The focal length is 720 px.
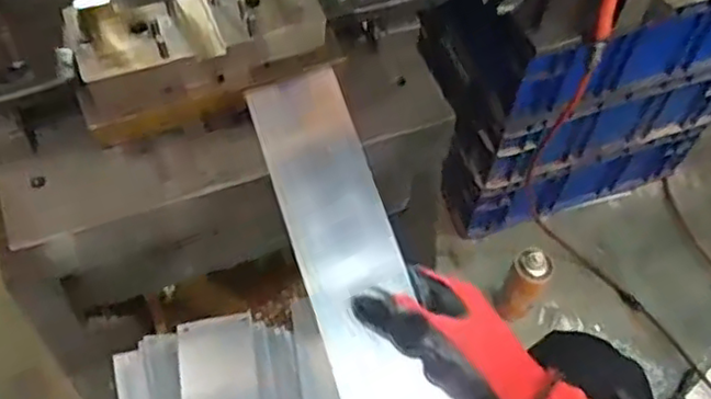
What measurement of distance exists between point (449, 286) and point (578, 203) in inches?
38.83

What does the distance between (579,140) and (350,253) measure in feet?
2.772

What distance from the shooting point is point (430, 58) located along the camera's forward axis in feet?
3.935

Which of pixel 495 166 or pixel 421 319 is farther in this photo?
pixel 495 166

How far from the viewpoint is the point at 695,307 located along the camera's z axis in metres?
1.343

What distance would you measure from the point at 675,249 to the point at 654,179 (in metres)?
0.151

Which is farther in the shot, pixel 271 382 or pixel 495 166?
pixel 495 166

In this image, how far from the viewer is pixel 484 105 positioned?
1.133 m

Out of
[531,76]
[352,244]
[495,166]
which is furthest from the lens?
[495,166]

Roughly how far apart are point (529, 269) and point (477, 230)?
0.576 feet

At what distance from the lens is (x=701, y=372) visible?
1202 mm

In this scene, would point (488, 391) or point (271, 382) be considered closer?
point (488, 391)

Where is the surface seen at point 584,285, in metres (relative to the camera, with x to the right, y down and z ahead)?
(0.420, 0.158, 1.292)

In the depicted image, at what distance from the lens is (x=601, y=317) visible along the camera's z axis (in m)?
1.261

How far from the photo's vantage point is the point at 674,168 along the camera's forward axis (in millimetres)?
1424

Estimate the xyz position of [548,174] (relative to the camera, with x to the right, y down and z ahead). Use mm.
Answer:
(336, -42, 1233)

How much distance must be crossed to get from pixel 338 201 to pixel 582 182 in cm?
94.6

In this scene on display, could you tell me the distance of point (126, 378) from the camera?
0.618 m

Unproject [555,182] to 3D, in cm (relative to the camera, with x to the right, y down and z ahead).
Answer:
(36.1, -2.9, 127.4)

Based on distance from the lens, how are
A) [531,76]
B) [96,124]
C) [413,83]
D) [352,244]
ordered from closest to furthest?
[352,244] < [96,124] < [413,83] < [531,76]

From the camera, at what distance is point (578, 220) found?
4.471ft

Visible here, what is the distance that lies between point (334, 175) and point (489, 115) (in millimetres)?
709

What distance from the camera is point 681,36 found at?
106.4 cm
